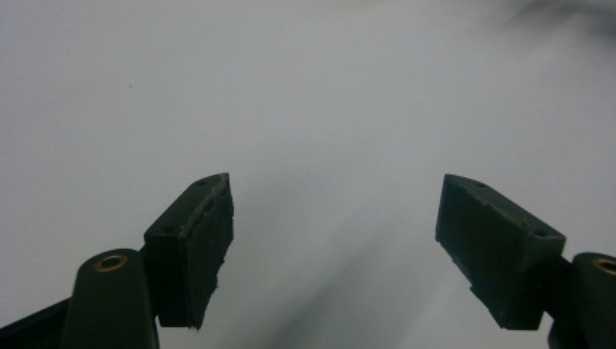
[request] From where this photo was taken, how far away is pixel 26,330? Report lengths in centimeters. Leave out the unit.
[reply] 5.8
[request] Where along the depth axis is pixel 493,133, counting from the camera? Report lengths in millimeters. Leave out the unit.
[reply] 210
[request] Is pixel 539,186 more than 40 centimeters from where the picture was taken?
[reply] nope
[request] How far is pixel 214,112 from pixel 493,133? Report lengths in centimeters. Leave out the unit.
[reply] 18.5
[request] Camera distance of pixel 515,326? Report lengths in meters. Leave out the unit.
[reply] 0.071
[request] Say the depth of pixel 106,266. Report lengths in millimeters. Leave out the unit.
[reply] 66
